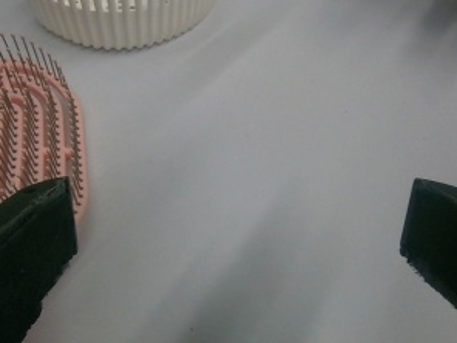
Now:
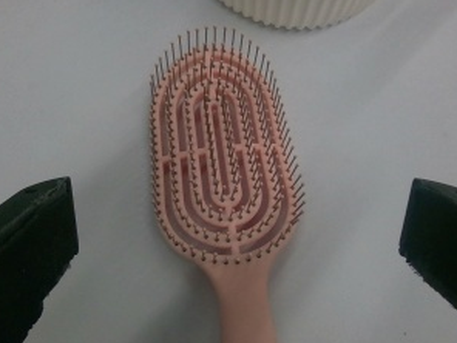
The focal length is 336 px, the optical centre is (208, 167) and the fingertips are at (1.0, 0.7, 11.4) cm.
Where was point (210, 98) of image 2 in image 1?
[4, 105]
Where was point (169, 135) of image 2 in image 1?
out of view
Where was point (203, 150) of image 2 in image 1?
out of view
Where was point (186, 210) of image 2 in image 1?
out of view
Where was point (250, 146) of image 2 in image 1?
[41, 149]
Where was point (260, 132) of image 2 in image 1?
[54, 136]
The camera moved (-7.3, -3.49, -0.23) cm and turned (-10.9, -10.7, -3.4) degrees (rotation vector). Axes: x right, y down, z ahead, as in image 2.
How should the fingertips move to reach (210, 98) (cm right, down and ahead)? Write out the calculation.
Same point in image 1: (4, 105)
Lens distortion: small
Without the rotation = (4, 105) rotated by (10.9, 10.7, 3.4) degrees = (79, 34)
Parallax in x = 79 − 210 = -131 px
Pixels from centre = 79 − 208 = -129 px
Depth = (focal length × move right − pixels from centre × move ahead) ÷ parallax = (336 × (-7.3) − (-129) × (-0.23)) ÷ (-131) = (-2452.8 − 29.67) ÷ (-131) = -2482.47 ÷ (-131) = 19.0 cm
Right of the camera = (x − centre x) × depth ÷ focal length = (210 − 208) × 19.0 ÷ 336 = 0.1 cm
Down from the camera = (y − centre y) × depth ÷ focal length = (98 − 167) × 19.0 ÷ 336 = -3.9 cm
From the fingertips = (right, down, depth) − fingertips = (0.1, -3.9, 19.0) − (1.0, 0.7, 11.4) = (-0.9, -4.6, 7.6) cm
If I closed now, would that point be between the fingertips? no
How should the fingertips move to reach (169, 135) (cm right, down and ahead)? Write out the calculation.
Same point in image 1: out of view, so can't triangulate
Estimated depth ≈ 18.4 cm
Right of the camera = (x − centre x) × depth ÷ focal length = (169 − 208) × 18.4 ÷ 336 = -2.1 cm
Down from the camera = (y − centre y) × depth ÷ focal length = (135 − 167) × 18.4 ÷ 336 = -1.8 cm
From the fingertips = (right, down, depth) − fingertips = (-2.1, -1.8, 18.4) − (1.0, 0.7, 11.4) = (-3.1, -2.5, 7.0) cm
If I closed now, would that point be between the fingertips? no
